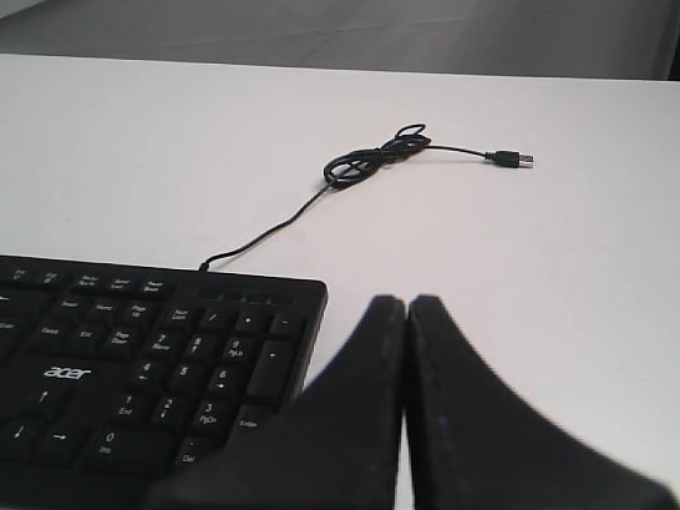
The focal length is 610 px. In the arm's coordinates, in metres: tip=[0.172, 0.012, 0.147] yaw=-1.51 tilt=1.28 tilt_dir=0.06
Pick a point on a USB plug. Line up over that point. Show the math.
USB plug: pixel (511, 158)
Going straight down, the gripper lands: below the image
Error right in the image: about 0.102 m
Error up in the image: about 0.364 m
Image right, in the arm's axes = (cos(yaw), sin(yaw)) = (cos(-1.51), sin(-1.51)) = (0.061, -0.998)
Image up, in the arm's axes = (-sin(yaw), cos(yaw)) = (0.998, 0.061)
Move = error right * image right + error up * image up = 0.102 * (0.061, -0.998) + 0.364 * (0.998, 0.061) = (0.369, -0.080) m
New position = tip + move = (0.172, 0.012) + (0.369, -0.080) = (0.541, -0.068) m
Length of the move = sqrt(0.369^2 + (-0.080)^2) = 0.378 m
Lined up before the move (within 0.02 m)? 0.378 >= 0.02, so no
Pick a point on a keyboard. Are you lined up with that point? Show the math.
Keyboard: pixel (138, 363)
Going straight down, the gripper lands: below the image
Error right in the image: about -0.125 m
Error up in the image: about 0.119 m
Image right, in the arm's axes = (cos(yaw), sin(yaw)) = (cos(-1.51), sin(-1.51)) = (0.061, -0.998)
Image up, in the arm's axes = (-sin(yaw), cos(yaw)) = (0.998, 0.061)
Move = error right * image right + error up * image up = -0.125 * (0.061, -0.998) + 0.119 * (0.998, 0.061) = (0.111, 0.132) m
New position = tip + move = (0.172, 0.012) + (0.111, 0.132) = (0.283, 0.144) m
Length of the move = sqrt(0.111^2 + 0.132^2) = 0.172 m
Lined up (within 0.02 m)? 0.172 >= 0.02, so no
